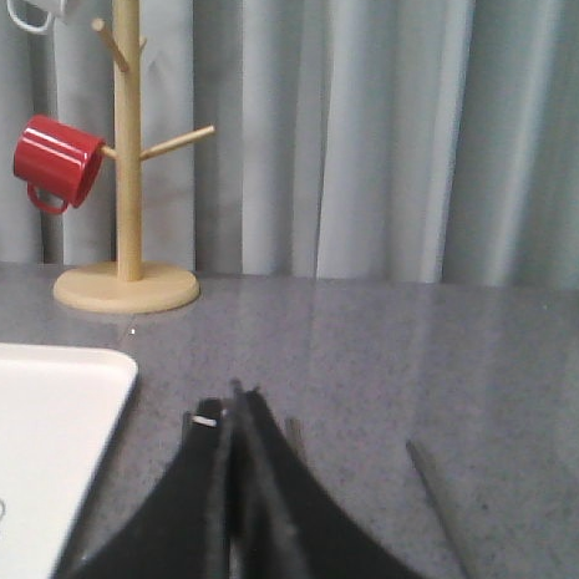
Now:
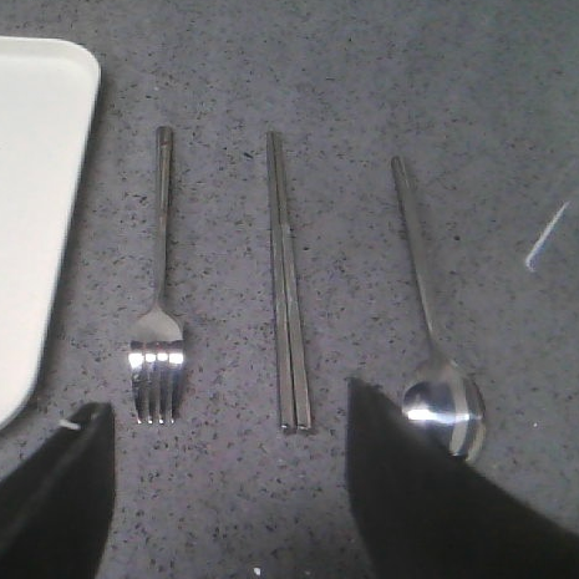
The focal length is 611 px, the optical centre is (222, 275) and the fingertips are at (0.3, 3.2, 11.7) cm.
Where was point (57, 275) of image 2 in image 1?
[73, 523]
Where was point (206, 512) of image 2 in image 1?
out of view
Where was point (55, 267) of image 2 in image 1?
[72, 515]
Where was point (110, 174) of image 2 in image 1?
[137, 446]
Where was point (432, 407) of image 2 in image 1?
out of view
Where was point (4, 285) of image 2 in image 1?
[18, 530]
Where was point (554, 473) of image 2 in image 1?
out of view
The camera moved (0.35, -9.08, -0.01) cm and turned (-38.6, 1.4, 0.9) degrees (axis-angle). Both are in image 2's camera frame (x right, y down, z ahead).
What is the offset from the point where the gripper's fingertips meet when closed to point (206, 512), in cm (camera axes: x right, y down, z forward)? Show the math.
Match in image 1: out of view, so can't triangulate
Depth by eye ≈ 24.8 cm
Right of the camera = (x - centre x) × depth / focal length = (206 - 222) × 24.8 / 611 = -0.6 cm
Down from the camera = (y - centre y) × depth / focal length = (512 - 275) × 24.8 / 611 = 9.6 cm
From the fingertips = (right, down, depth) - fingertips = (-0.6, 9.6, 24.8) - (0.3, 3.2, 11.7) = (-0.9, 6.4, 13.1) cm
Between the fingers? no
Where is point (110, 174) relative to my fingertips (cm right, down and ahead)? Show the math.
Match in image 1: (137, 446)
Lens distortion: small
With the camera's turn undone = (137, 446) rotated by (38.6, -1.4, -0.9) degrees = (116, 18)
Parallax in y = 18 - 174 = -156 px
Pixels from centre = 18 - 275 = -257 px
Depth = (focal length × move down - pixels from centre × move ahead) / parallax = (611 × (-9.08) - (-257) × (-0.01)) / (-156) = (-5547.88 - 2.57) / (-156) = -5550.45 / (-156) = 35.6 cm
Right of the camera = (x - centre x) × depth / focal length = (110 - 222) × 35.6 / 611 = -6.5 cm
Down from the camera = (y - centre y) × depth / focal length = (174 - 275) × 35.6 / 611 = -5.9 cm
From the fingertips = (right, down, depth) - fingertips = (-6.5, -5.9, 35.6) - (0.3, 3.2, 11.7) = (-6.8, -9.1, 23.9) cm
Between the fingers? no
